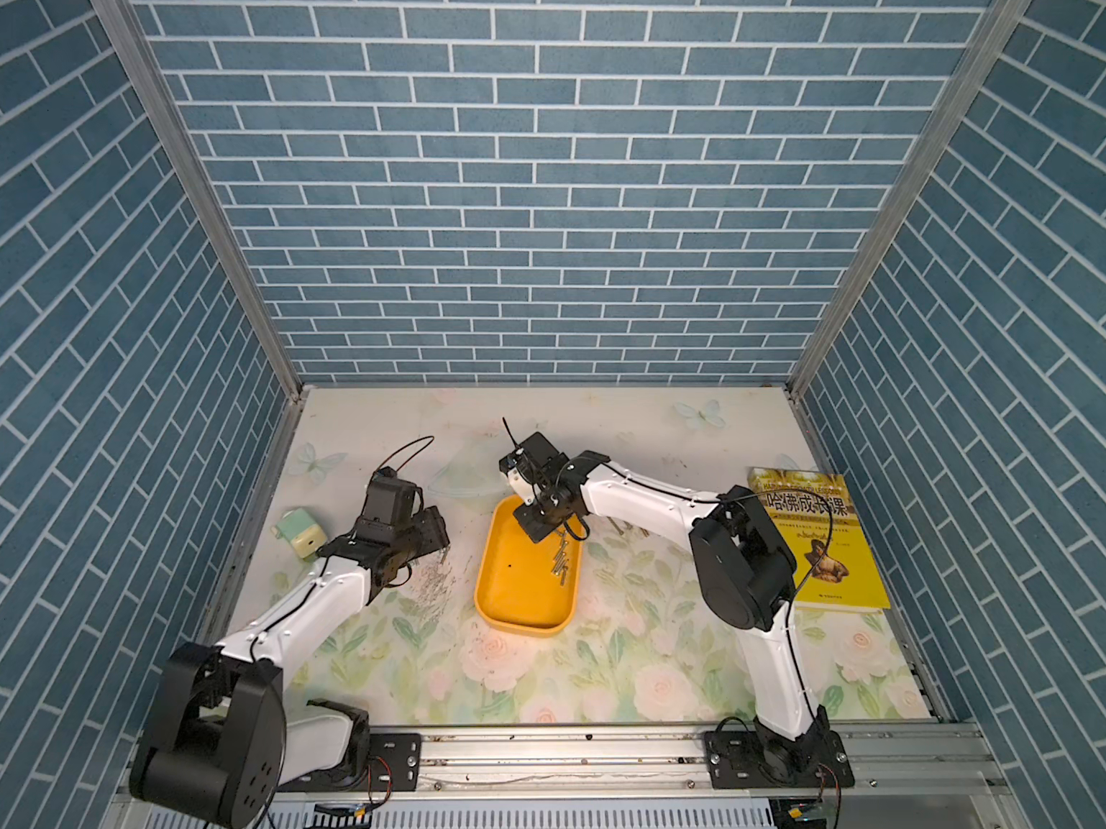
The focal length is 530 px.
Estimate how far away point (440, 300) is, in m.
1.093
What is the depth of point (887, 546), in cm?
97.5
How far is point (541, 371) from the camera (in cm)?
124.8
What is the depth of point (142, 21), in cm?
73.2
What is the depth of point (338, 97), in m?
0.808
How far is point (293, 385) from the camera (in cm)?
124.3
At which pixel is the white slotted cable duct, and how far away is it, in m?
(738, 815), 0.716 m
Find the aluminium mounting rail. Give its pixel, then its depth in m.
(888, 759), 0.770 m
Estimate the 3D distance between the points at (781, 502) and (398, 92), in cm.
95.4
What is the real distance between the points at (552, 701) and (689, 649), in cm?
23.9
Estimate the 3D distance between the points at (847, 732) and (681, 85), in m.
1.002
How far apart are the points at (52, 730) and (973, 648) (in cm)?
123.7
